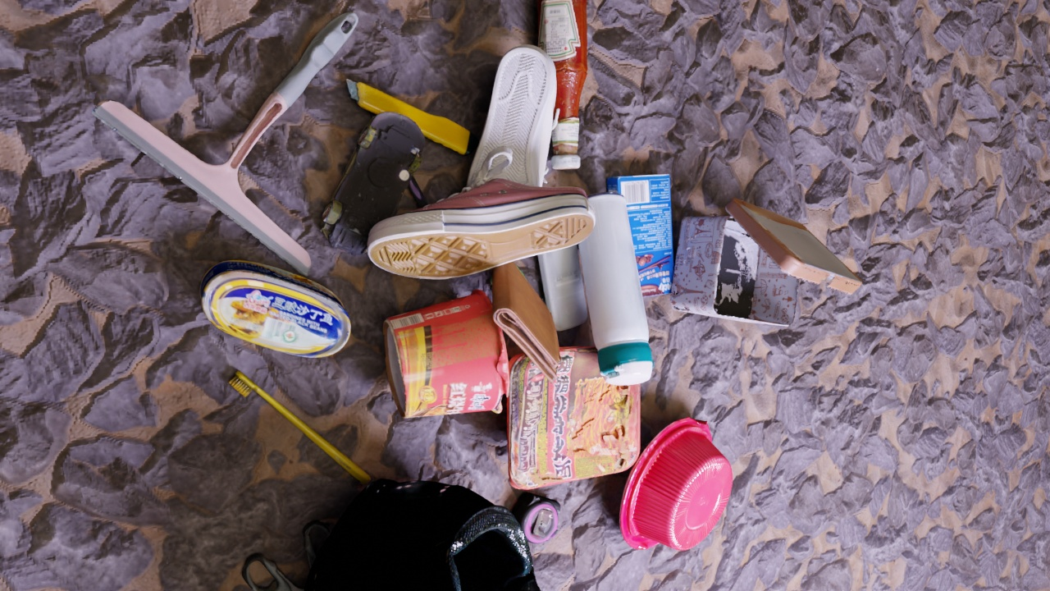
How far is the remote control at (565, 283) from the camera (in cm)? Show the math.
Edges: (557, 250), (570, 329)
Physical span across the line of sight ~ 9.8 cm
Apparent span = sqrt((570 - 557)**2 + (329 - 250)**2) = 80 px
Focal length ~ 750 px
Distance from the camera = focal length * physical span / apparent span = 750 * 9.8 / 80 = 91.9 cm
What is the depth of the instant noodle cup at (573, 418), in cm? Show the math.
Edges: (571, 347), (571, 481)
Physical span across the line of sight ~ 16.4 cm
Apparent span = 481 - 347 = 134 px
Distance from the camera = focal length * physical span / apparent span = 750 * 16.4 / 134 = 91.8 cm
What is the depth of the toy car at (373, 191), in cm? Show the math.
Edges: (405, 116), (341, 249)
Physical span across the line of sight ~ 15.6 cm
Apparent span = sqrt((405 - 341)**2 + (249 - 116)**2) = 148 px
Distance from the camera = focal length * physical span / apparent span = 750 * 15.6 / 148 = 79.1 cm
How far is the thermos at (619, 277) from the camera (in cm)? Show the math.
Edges: (596, 194), (630, 385)
Physical span across the line of sight ~ 23.0 cm
Apparent span = sqrt((630 - 596)**2 + (385 - 194)**2) = 194 px
Distance from the camera = focal length * physical span / apparent span = 750 * 23.0 / 194 = 88.9 cm
